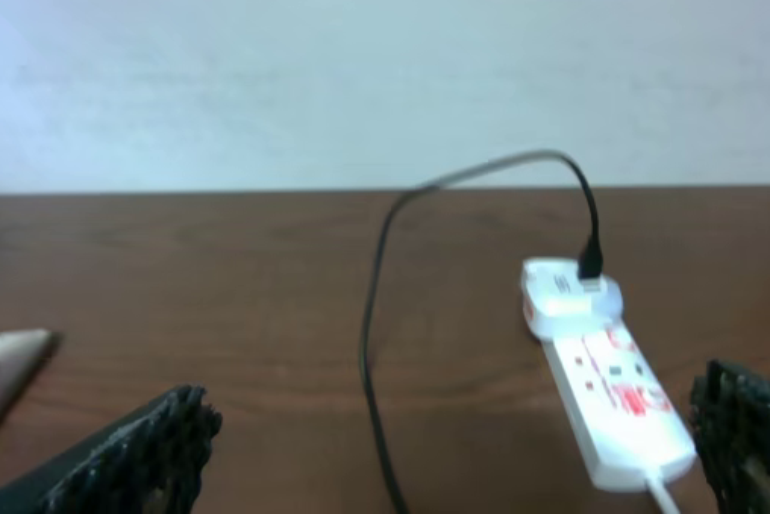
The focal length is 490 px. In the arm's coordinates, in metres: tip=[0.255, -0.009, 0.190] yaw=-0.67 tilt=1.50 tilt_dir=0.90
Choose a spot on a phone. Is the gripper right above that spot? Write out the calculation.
Phone: at (0, 360)
Going straight down, the gripper lands: below the picture
Gap right in the picture ≈ -0.315 m
Gap up in the picture ≈ 0.202 m
Picture right, in the arm's axes = (cos(yaw), sin(yaw)) = (cos(-0.67), sin(-0.67)) = (0.784, -0.621)
Picture up, in the arm's axes = (-sin(yaw), cos(yaw)) = (0.621, 0.784)
Move = gap right × picture right + gap up × picture up = -0.315 × (0.784, -0.621) + 0.202 × (0.621, 0.784) = (-0.122, 0.354) m
New position = tip + move = (0.255, -0.009) + (-0.122, 0.354) = (0.133, 0.345) m
Distance to move = √((-0.122)² + 0.354²) = 0.374 m
Lined up (within 0.02 m)? 0.374 ≥ 0.02, so no
